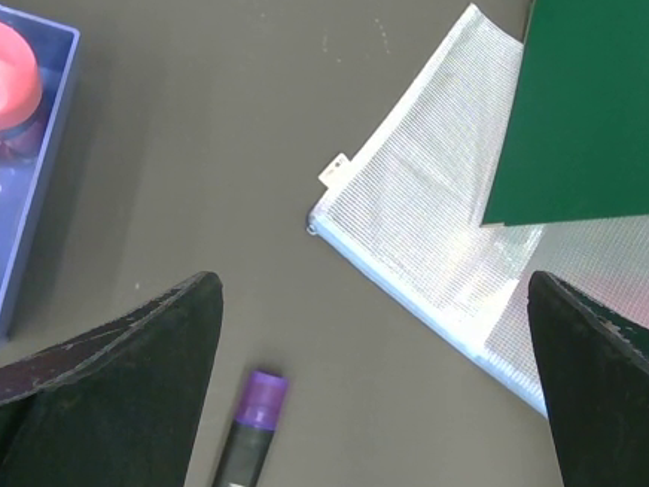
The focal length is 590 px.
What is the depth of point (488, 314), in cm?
44.9
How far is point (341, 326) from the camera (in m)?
0.408
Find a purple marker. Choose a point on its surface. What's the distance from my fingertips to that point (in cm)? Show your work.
Where the fingertips would meet: pixel (373, 282), depth ≈ 14.9 cm
Purple marker: pixel (258, 413), depth ≈ 36.2 cm
Ahead = object depth - fingertip depth = 36.2 - 14.9 = 21.3 cm
Right of the fingertips ≈ -7.7 cm
Down from the fingertips ≈ 11.1 cm
Distance = √(ahead² + right² + down²) = √(21.3² + (-7.7)² + 11.1²) = 25.2 cm
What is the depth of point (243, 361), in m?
0.378
